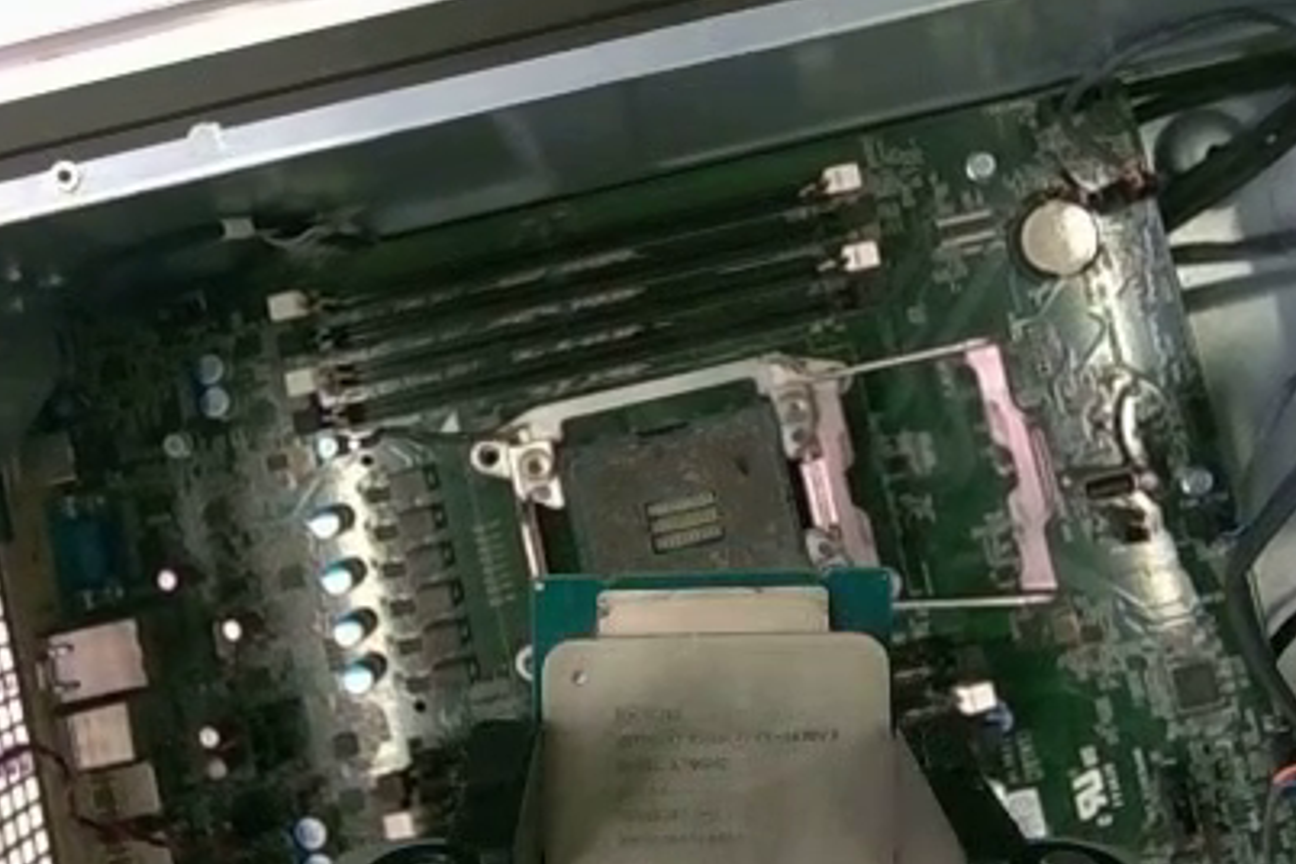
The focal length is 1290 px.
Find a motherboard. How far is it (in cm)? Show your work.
Pixel: (894, 349)
Endpoints: (59, 672), (1225, 487)
Span in the image = sqrt((1225 - 59)**2 + (672 - 487)**2) = 1181 px
True span ~ 30.0 cm
Depth = focal length * true span / span in the image = 1290 * 30.0 / 1181 = 32.8 cm
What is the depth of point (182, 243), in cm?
30.0
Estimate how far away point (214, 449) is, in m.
0.34
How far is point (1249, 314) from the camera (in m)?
0.35
